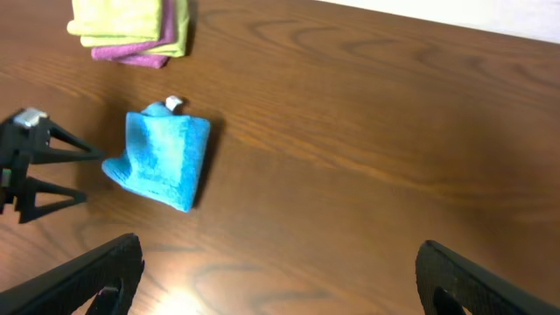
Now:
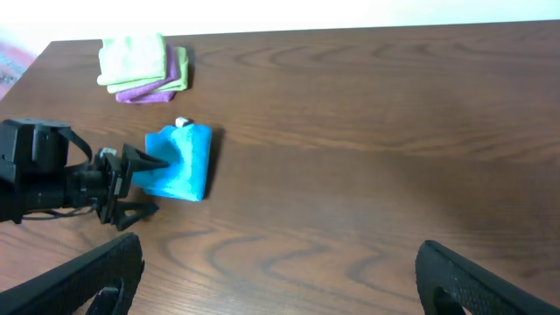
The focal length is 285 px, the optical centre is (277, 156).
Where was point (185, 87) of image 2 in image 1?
[181, 53]
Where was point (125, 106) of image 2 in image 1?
[103, 63]
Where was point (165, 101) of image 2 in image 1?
[155, 67]
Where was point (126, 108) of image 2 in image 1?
[104, 66]
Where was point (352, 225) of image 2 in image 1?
[360, 272]
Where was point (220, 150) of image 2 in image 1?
[218, 148]
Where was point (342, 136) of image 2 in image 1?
[365, 160]
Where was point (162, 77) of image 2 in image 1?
[154, 38]
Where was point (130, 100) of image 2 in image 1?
[110, 58]
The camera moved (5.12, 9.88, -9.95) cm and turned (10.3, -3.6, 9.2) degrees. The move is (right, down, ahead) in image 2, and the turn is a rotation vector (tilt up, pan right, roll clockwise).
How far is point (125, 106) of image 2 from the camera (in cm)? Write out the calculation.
Match in image 1: (103, 63)
Lens distortion: small
Without the rotation = (103, 63) rotated by (-10.3, 3.6, -9.2) degrees = (124, 144)
Parallax in y = 144 - 106 = 38 px
Pixels from centre = 144 - 156 = -12 px
Depth = (focal length * move down - pixels from centre * move ahead) / parallax = (285 * 9.88 - (-12) * (-9.95)) / 38 = (2815.8 - 119.4) / 38 = 2696.4 / 38 = 71.0 cm
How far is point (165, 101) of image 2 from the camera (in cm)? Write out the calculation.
Match in image 1: (155, 67)
Lens distortion: small
Without the rotation = (155, 67) rotated by (-10.3, 3.6, -9.2) degrees = (171, 140)
Parallax in y = 140 - 101 = 39 px
Pixels from centre = 140 - 156 = -16 px
Depth = (focal length * move down - pixels from centre * move ahead) / parallax = (285 * 9.88 - (-16) * (-9.95)) / 39 = (2815.8 - 159.2) / 39 = 2656.6 / 39 = 68.1 cm
